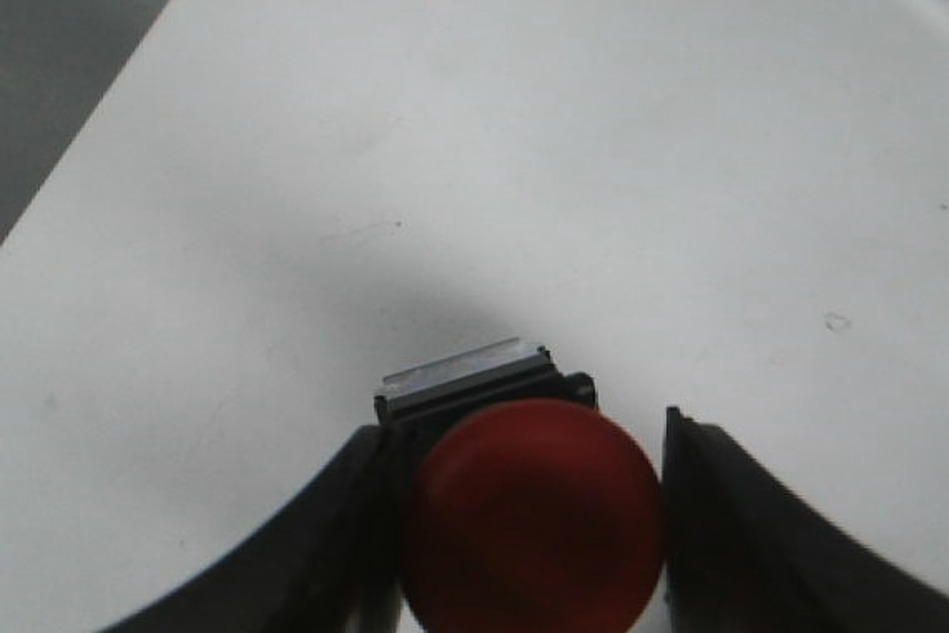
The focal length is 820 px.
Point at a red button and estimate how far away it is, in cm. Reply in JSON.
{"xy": [534, 545], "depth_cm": 11.0}
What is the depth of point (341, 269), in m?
0.250
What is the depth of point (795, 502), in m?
0.089
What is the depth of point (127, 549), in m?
0.241
